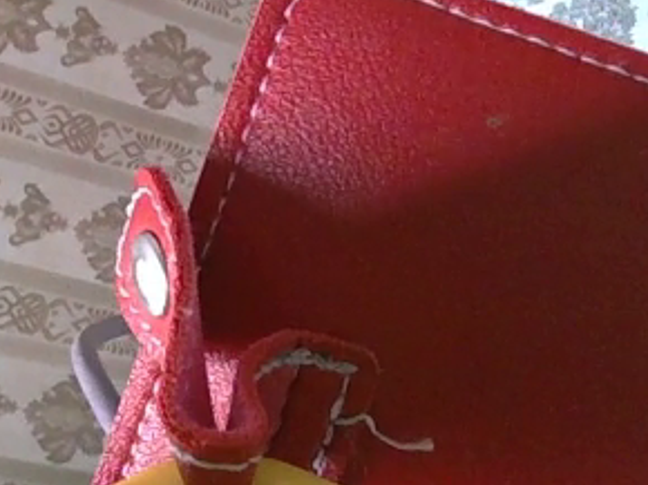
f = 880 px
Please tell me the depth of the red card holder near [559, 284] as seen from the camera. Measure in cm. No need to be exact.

11

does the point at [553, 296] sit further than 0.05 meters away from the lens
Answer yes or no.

yes

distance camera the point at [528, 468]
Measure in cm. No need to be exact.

12

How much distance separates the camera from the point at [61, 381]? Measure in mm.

654

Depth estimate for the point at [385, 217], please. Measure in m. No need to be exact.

0.10

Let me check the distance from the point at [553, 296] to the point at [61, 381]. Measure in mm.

596

